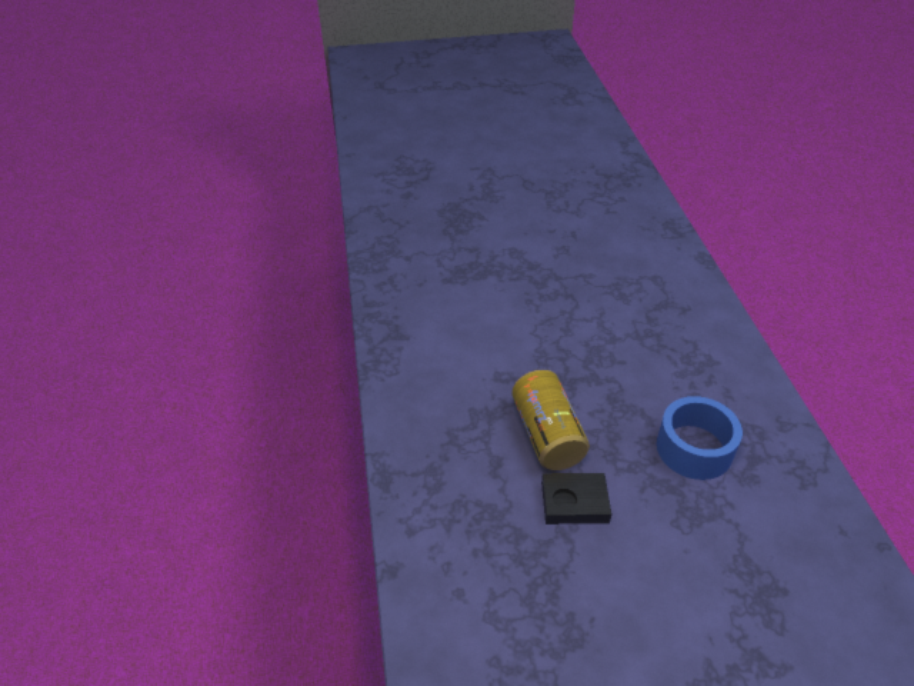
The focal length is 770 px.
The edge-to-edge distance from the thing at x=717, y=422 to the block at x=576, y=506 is 8.8 cm.
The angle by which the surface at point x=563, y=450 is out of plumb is 1 degree.
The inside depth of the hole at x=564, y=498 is 0.8 cm.
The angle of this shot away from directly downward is 45 degrees.
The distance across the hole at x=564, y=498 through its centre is 3.0 cm.
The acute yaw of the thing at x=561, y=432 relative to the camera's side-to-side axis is 75 degrees.
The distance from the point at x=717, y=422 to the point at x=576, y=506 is 23.2 cm.
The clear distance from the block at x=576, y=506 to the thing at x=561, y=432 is 1.1 cm.
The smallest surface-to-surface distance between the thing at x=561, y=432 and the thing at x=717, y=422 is 9.6 cm.
